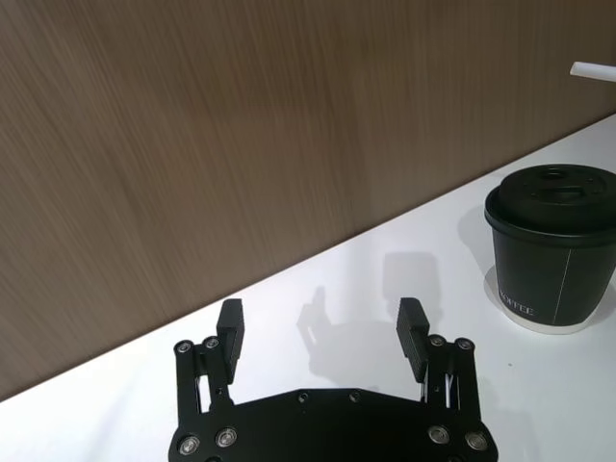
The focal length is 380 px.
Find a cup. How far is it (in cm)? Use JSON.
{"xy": [553, 246], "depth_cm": 23.1}
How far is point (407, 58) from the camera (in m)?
0.403
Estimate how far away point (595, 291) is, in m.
0.251
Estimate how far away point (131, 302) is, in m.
0.365
